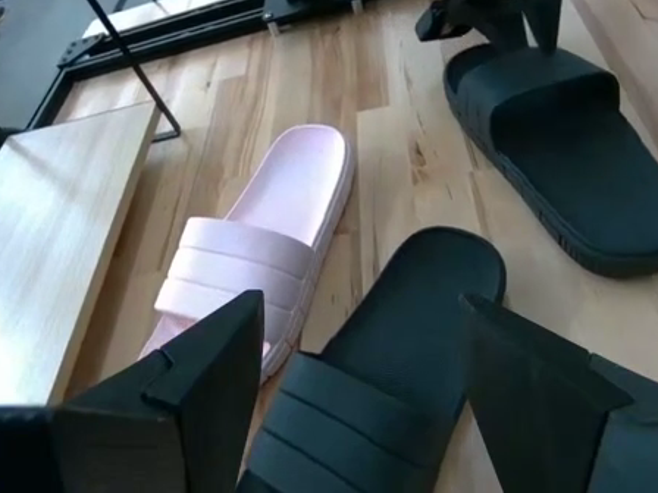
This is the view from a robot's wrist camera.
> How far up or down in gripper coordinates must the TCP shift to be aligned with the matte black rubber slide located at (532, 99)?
Up: 3.0 centimetres
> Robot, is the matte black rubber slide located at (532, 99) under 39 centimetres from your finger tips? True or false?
True
